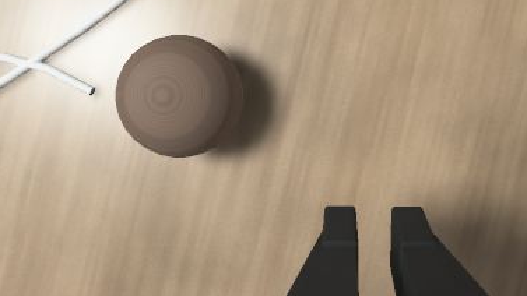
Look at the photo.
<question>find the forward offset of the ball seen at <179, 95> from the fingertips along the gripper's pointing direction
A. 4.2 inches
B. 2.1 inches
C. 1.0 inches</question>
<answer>C</answer>
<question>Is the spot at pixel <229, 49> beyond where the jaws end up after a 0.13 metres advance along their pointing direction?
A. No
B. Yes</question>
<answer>A</answer>
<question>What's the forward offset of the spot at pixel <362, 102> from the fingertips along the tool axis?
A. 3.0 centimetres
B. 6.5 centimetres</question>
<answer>B</answer>
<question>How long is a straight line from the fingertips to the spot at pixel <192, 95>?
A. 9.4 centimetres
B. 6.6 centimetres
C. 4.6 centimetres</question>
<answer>B</answer>
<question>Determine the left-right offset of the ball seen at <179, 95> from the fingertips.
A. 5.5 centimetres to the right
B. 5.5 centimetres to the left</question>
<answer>B</answer>
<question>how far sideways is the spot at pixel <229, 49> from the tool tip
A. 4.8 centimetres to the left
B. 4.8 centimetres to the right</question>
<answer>A</answer>
